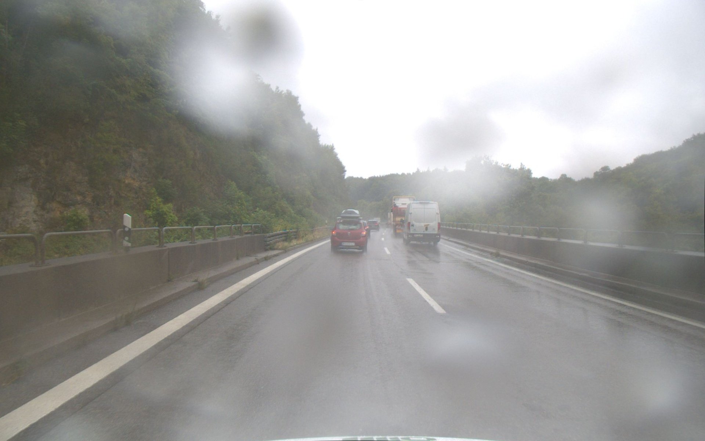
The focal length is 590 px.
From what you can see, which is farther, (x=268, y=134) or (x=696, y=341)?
(x=268, y=134)

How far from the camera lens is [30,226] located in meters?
24.4

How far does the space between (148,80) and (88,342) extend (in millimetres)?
26680

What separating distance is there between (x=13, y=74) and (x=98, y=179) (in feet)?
17.8

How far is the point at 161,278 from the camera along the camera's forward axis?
1198cm

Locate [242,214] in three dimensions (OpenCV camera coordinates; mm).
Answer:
(-7217, -173, 36954)

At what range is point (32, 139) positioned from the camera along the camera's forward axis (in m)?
25.2

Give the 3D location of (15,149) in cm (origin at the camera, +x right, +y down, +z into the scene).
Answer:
(-1332, -250, 2301)

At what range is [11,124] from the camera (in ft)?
76.8

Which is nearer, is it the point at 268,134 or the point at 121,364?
the point at 121,364

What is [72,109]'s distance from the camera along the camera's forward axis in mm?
26208

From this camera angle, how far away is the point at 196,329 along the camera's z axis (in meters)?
8.17

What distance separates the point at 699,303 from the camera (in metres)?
10.9

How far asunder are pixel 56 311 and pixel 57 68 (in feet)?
66.6

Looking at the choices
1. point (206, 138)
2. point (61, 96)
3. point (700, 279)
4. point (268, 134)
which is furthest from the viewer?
point (268, 134)

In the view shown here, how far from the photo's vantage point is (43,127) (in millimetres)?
26119

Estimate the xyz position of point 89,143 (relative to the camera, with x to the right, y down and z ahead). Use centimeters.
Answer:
(-1276, -330, 2808)

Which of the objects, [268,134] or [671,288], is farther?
[268,134]

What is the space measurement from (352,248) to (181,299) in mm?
16199

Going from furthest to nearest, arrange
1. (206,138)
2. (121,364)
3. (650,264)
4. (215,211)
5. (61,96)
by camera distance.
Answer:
(206,138) → (215,211) → (61,96) → (650,264) → (121,364)

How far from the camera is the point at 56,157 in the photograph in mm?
26037

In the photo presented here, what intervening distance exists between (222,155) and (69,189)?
1718 cm

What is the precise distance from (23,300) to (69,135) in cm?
2239
